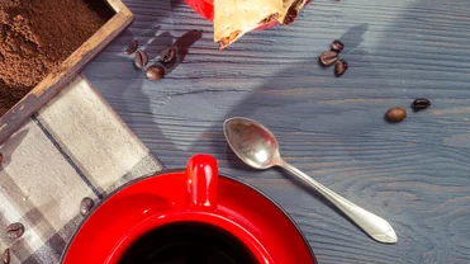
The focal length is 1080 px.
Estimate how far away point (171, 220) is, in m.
0.522
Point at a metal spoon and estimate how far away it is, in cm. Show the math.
Location: (269, 156)
Opposite edges: (223, 123), (395, 241)
Size in the image = sqrt((395 - 223)**2 + (241 - 123)**2) = 209 px
Actual size ~ 12.1 cm
Distance from the camera = focal length * actual size / size in the image = 1080 * 12.1 / 209 = 62.5 cm
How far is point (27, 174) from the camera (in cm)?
62.1
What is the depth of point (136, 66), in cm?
62.7
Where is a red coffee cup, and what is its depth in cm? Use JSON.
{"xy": [224, 221], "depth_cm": 51.9}
